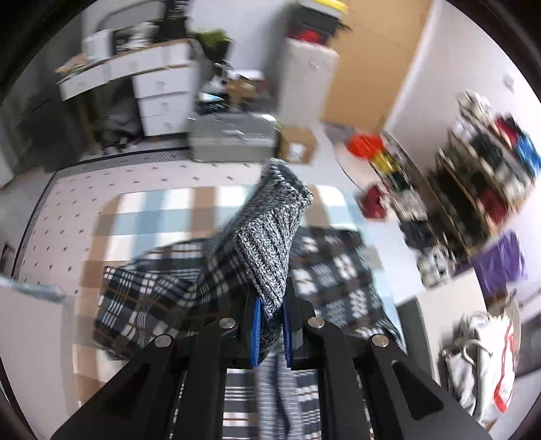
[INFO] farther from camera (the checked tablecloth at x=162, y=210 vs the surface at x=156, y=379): checked tablecloth at x=162, y=210
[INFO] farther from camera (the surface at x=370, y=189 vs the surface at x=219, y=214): surface at x=370, y=189
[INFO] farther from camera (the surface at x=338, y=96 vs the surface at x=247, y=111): surface at x=338, y=96
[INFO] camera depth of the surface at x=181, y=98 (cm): 97.0
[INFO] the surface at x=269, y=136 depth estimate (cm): 104.3
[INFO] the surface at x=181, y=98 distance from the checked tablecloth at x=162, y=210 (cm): 100.5
